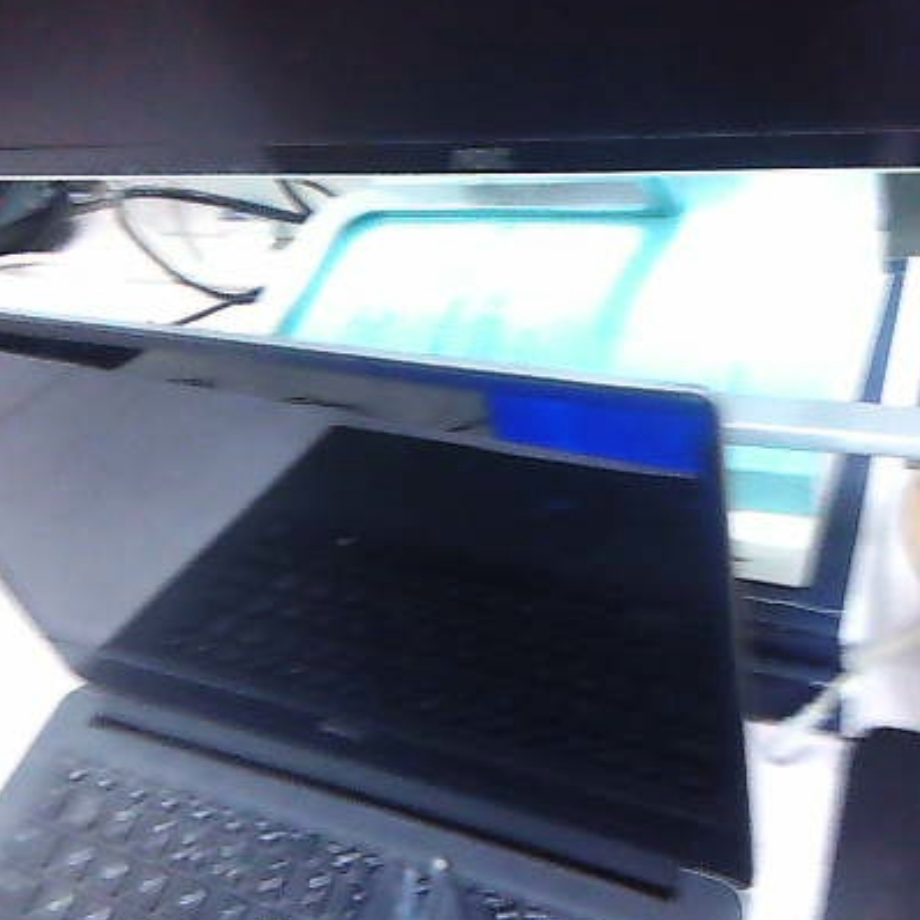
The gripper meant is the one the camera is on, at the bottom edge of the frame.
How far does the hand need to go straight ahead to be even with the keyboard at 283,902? 18.9cm
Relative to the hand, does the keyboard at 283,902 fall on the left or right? left
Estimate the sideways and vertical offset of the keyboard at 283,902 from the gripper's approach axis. left: 8.7cm and down: 26.5cm
